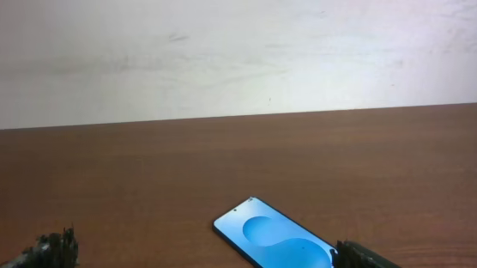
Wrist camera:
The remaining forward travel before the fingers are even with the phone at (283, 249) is 14.9 centimetres.
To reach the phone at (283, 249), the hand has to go right.
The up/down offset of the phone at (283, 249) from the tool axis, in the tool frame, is 14.6 centimetres down.
